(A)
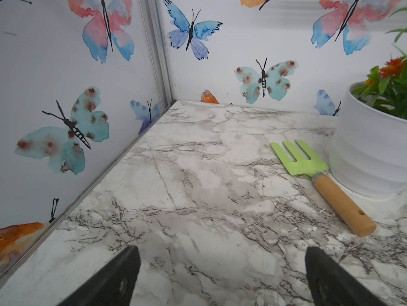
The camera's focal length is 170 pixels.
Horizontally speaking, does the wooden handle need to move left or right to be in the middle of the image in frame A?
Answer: Left
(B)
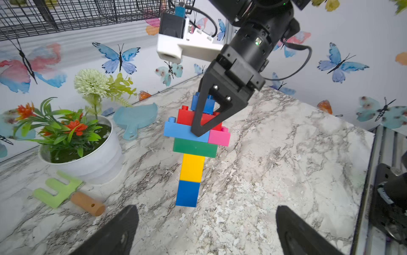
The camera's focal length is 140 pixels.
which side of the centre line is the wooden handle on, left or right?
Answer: Left
